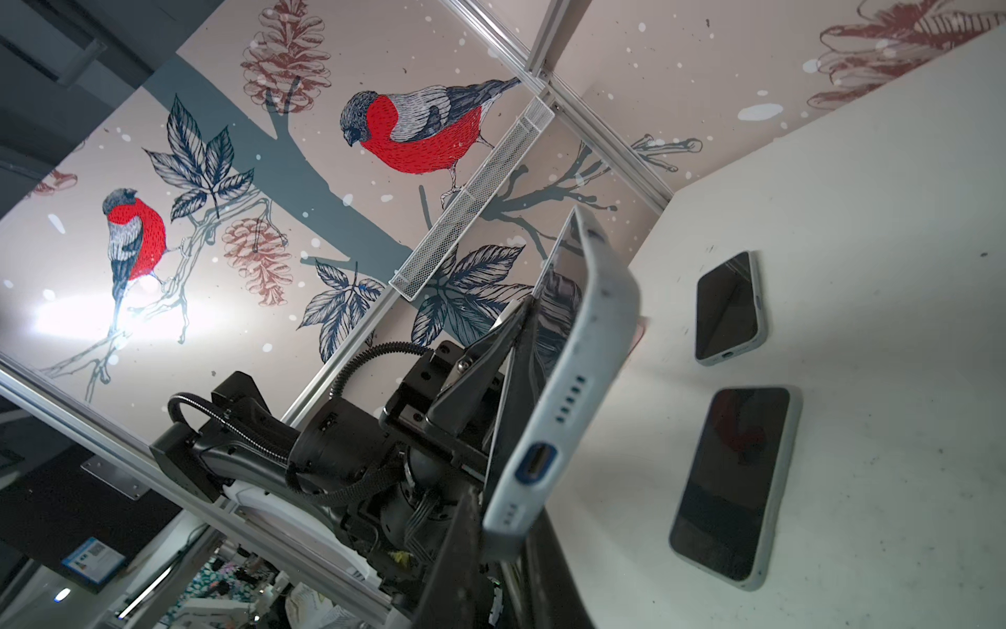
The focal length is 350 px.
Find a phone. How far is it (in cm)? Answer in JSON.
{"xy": [724, 522], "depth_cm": 27.2}
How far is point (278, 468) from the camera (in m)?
0.30
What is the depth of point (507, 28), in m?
0.76
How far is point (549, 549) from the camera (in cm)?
7.3
